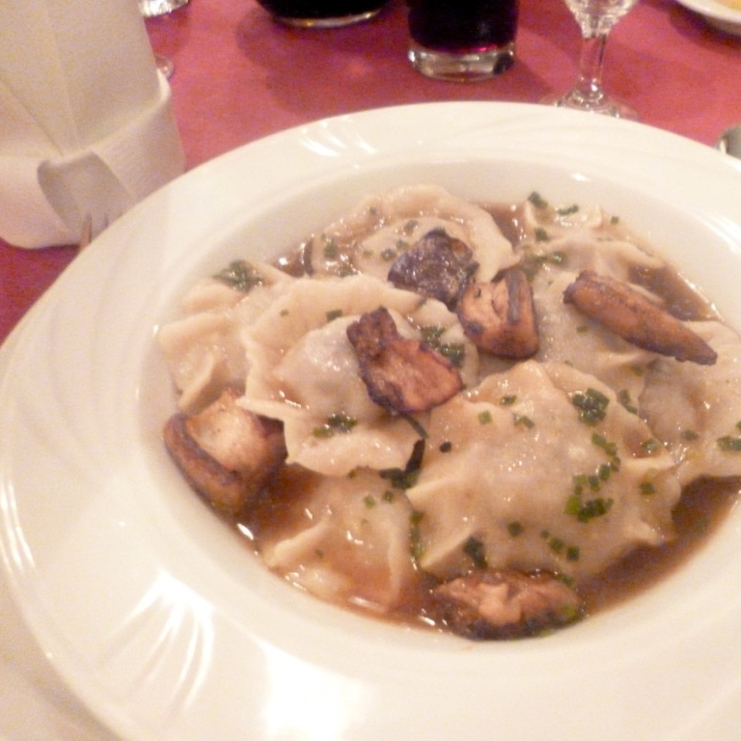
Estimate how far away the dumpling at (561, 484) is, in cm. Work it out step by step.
Edge pixels: (406, 491), (681, 491)
Physical size ≈ 7.8 cm
Apparent size = 681 - 406 = 275 px
Focal length ≈ 680 px
Depth = focal length * physical size / apparent size = 680 * 7.8 / 275 = 19.3 cm
